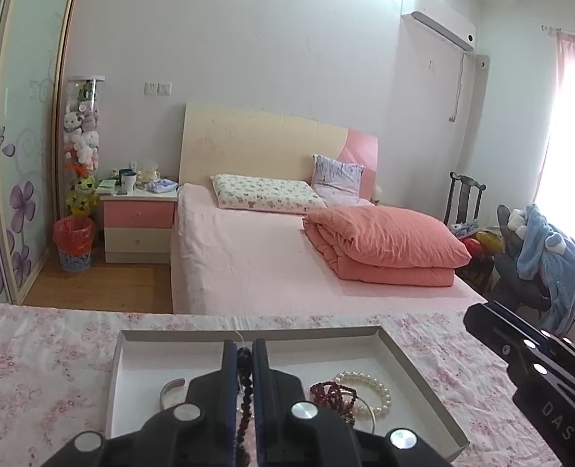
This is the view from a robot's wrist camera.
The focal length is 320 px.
Say the depth of the spot at (60, 384). Use a full sentence.
The z-distance from the camera to the spot at (60, 384) is 23.1 cm.
Say the depth of the spot at (223, 57). Use a full sentence.
The z-distance from the camera to the spot at (223, 57) is 190.1 cm.
Say the depth of the spot at (440, 387). Use a full sentence.
The z-distance from the camera to the spot at (440, 387) is 35.6 cm.
Say the depth of the spot at (485, 161). Use a full sentence.
The z-distance from the camera to the spot at (485, 161) is 261.4 cm.
Say the depth of the spot at (334, 449). Use a full sentence.
The z-distance from the camera to the spot at (334, 449) is 6.0 cm.
Say the depth of the spot at (444, 352). Use a full sentence.
The z-distance from the camera to the spot at (444, 352) is 43.4 cm.
Estimate how far from the lens the spot at (53, 110) is. Use a full sentence.
The camera depth at the spot at (53, 110) is 154.0 cm.
